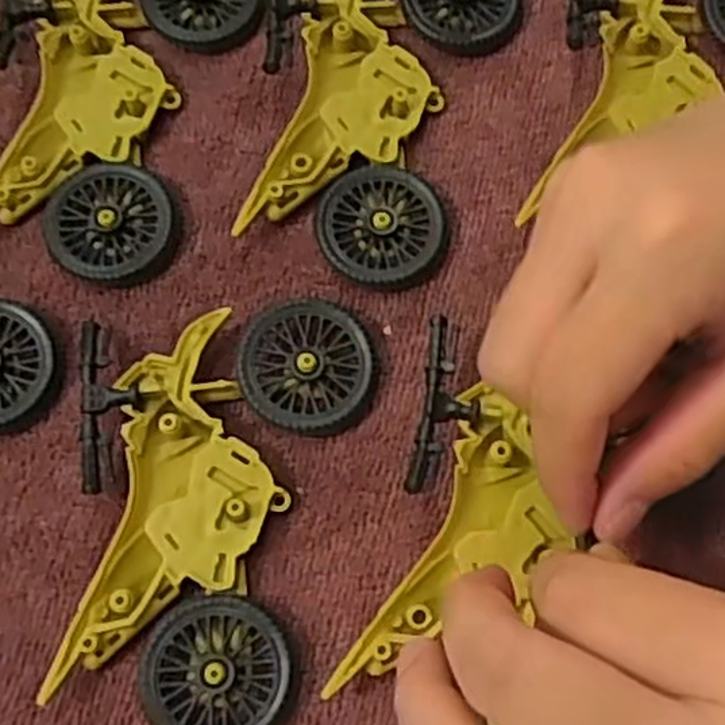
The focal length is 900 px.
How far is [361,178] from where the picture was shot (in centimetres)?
27.0

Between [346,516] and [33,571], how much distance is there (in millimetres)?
84

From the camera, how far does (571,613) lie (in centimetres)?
15.9

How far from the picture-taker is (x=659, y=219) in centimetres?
16.2

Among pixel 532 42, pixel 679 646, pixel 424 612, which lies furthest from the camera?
pixel 532 42

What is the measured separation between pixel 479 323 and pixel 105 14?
15.6 cm

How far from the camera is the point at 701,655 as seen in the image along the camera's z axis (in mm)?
144

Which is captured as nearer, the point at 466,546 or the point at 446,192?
the point at 466,546

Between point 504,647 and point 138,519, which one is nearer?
point 504,647

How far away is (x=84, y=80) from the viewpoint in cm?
29.1

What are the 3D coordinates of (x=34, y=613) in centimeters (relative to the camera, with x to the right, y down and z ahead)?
(-8.6, 6.6, 24.3)

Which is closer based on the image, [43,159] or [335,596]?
[335,596]

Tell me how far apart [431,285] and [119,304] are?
3.61 inches

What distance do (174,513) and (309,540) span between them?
0.119ft

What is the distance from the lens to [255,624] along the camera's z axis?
23.1 cm

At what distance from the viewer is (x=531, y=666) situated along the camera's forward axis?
0.150m

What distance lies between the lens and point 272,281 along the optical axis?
270 millimetres

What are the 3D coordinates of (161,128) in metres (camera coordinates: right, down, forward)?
(-0.063, -0.073, 0.290)

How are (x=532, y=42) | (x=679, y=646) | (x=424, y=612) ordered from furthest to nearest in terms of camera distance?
(x=532, y=42), (x=424, y=612), (x=679, y=646)

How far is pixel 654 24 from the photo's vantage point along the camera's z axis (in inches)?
10.82

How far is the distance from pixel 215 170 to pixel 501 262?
0.093 metres

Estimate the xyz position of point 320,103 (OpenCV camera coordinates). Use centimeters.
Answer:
(-1.2, -7.9, 27.8)

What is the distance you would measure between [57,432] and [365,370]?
0.088 m
